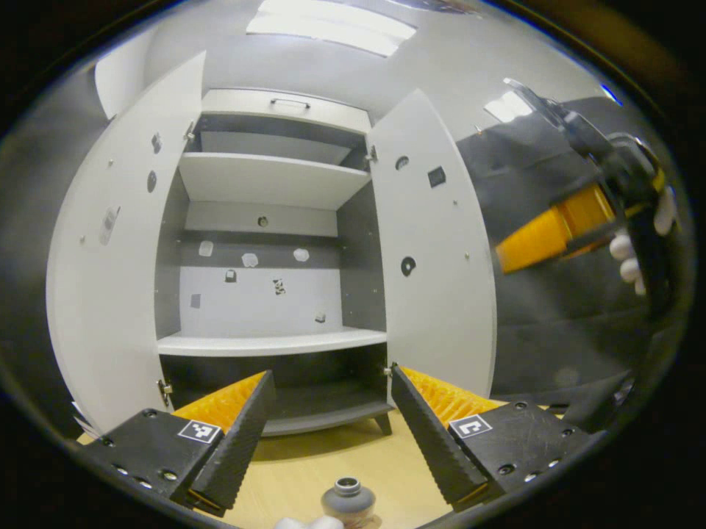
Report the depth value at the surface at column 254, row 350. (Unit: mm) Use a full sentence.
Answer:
Along the camera's viewing axis, the surface at column 254, row 350 is 334 mm out.
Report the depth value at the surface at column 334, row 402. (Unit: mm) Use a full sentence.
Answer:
Along the camera's viewing axis, the surface at column 334, row 402 is 462 mm out.
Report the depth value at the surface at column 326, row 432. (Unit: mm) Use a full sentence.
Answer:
Along the camera's viewing axis, the surface at column 326, row 432 is 467 mm out.
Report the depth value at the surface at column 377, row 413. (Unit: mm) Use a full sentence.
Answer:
Along the camera's viewing axis, the surface at column 377, row 413 is 401 mm out.
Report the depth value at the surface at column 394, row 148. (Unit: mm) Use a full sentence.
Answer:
Along the camera's viewing axis, the surface at column 394, row 148 is 462 mm out.
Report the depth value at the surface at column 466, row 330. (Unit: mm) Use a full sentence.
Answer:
Along the camera's viewing axis, the surface at column 466, row 330 is 292 mm out.
